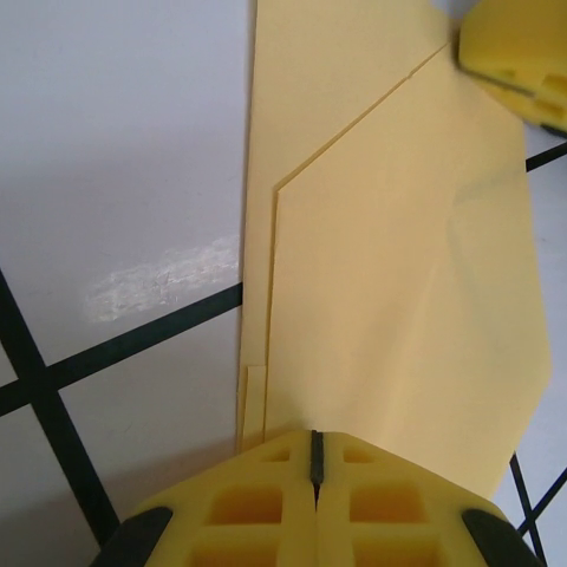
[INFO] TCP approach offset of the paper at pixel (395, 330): 0.026 meters
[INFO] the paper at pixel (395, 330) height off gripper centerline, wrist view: 0.014 meters up
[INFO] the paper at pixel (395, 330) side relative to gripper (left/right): right
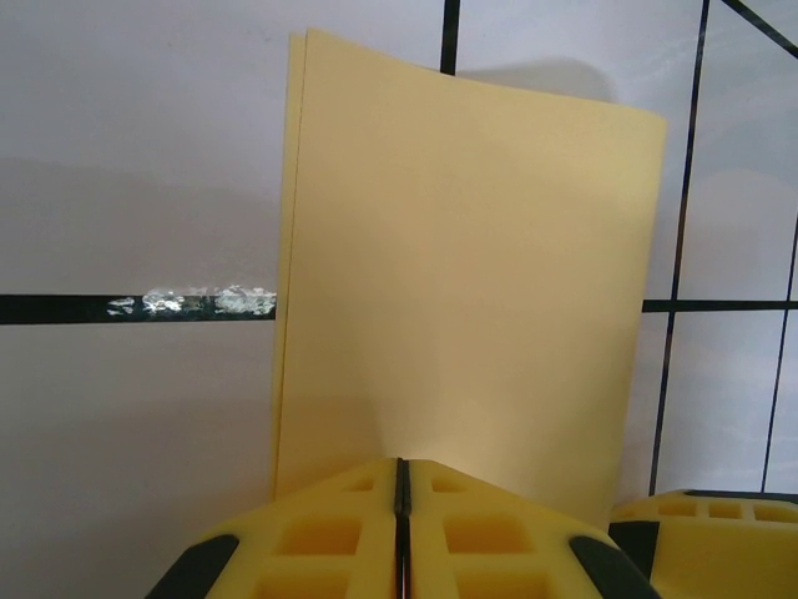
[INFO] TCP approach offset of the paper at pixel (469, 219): 0.033 meters
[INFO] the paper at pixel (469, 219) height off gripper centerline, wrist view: 0.042 meters up
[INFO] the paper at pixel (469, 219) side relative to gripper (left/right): right
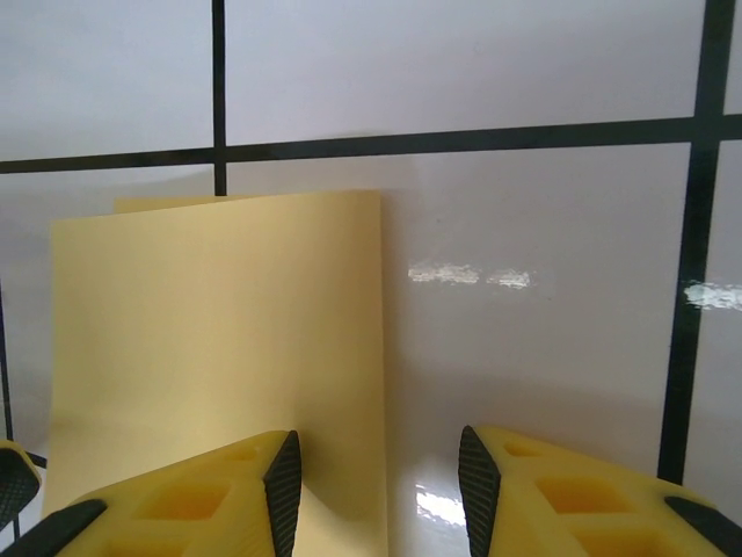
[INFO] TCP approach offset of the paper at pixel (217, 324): 0.024 meters
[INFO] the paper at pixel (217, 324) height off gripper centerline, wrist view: 0.016 meters up
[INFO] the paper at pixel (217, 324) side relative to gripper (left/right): left
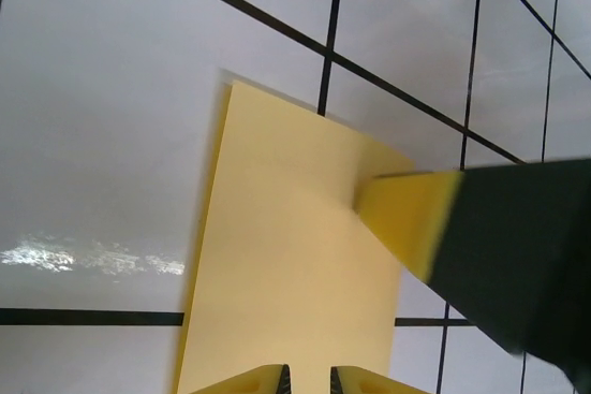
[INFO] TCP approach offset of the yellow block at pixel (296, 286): 0.059 meters
